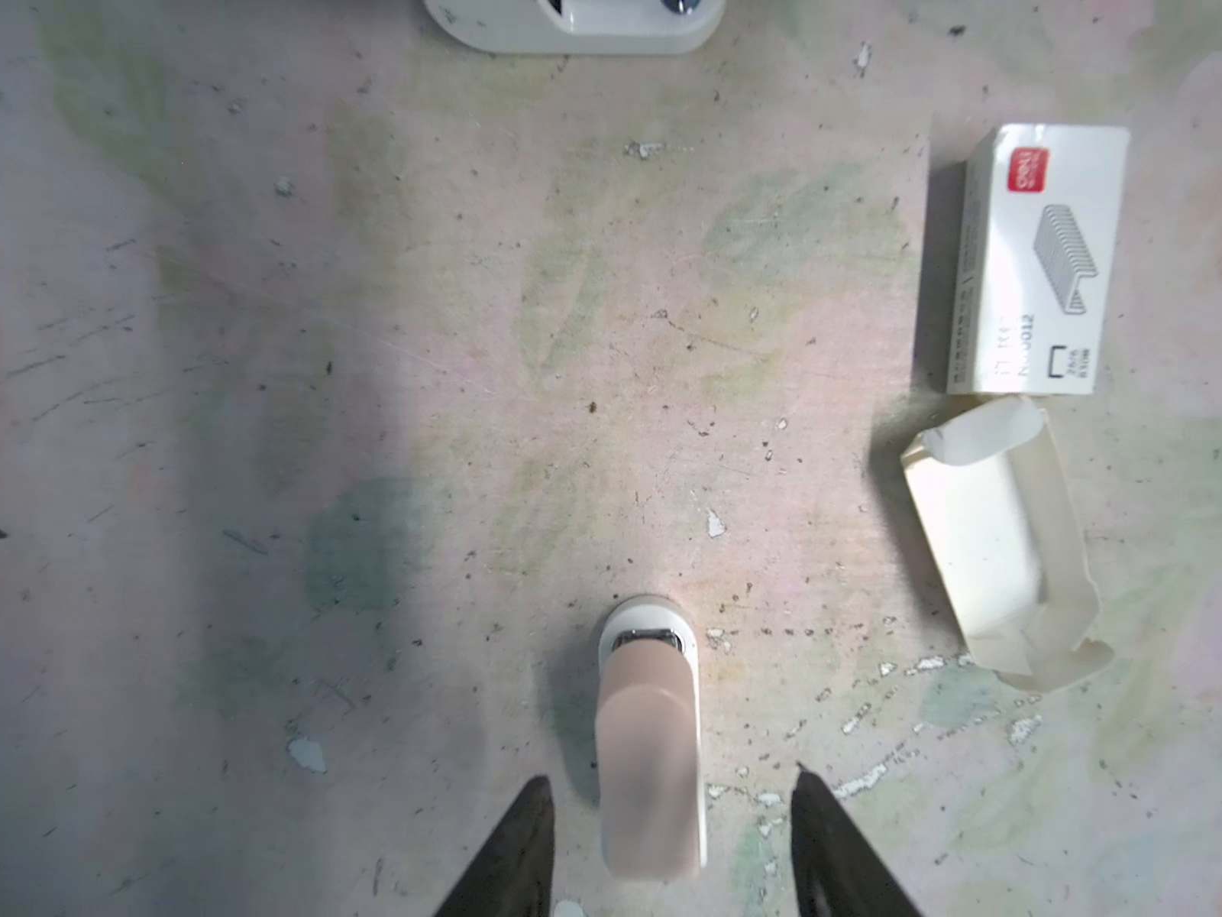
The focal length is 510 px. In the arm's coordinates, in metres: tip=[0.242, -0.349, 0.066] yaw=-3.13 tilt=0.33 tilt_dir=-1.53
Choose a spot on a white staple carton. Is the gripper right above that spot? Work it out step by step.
White staple carton: at (1042, 179)
Spot straight below the gripper: (666, 737)
Gap right in the image ≈ 0.085 m
Gap up in the image ≈ 0.113 m
Image right, in the arm's axes = (cos(yaw), sin(yaw)) = (cos(-3.13), sin(-3.13)) = (-1.000, -0.012)
Image up, in the arm's axes = (-sin(yaw), cos(yaw)) = (0.012, -1.000)
Move = gap right * image right + gap up * image up = 0.085 * (-1.000, -0.012) + 0.113 * (0.012, -1.000) = (-0.084, -0.114) m
New position = tip + move = (0.242, -0.349) + (-0.084, -0.114) = (0.158, -0.463) m
Distance to move = sqrt((-0.084)^2 + (-0.114)^2) = 0.142 m
Lined up (within 0.02 m)? 0.142 >= 0.02, so no
